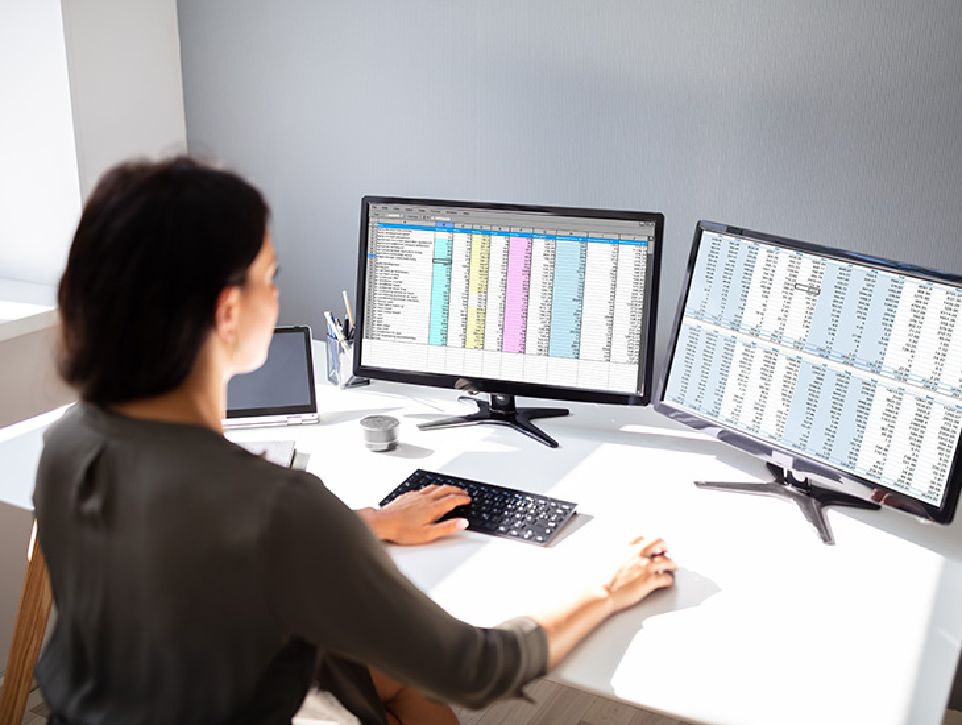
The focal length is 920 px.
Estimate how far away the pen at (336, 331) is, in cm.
208.2
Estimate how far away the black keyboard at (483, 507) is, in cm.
150.7
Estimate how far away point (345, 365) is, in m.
2.121
